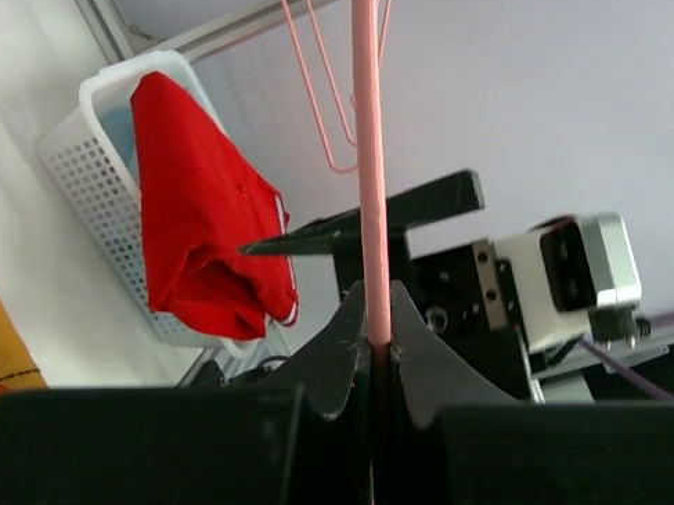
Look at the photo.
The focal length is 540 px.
> At what distance from the camera does the point at (68, 21) appear? Report lengths in millimetres.
roughly 694 mm
> Tell me how far into the scene the point at (87, 317) sits, measured from the camera. Report lengths in millimetres.
roughly 580 mm
> Any white basket in view?
yes
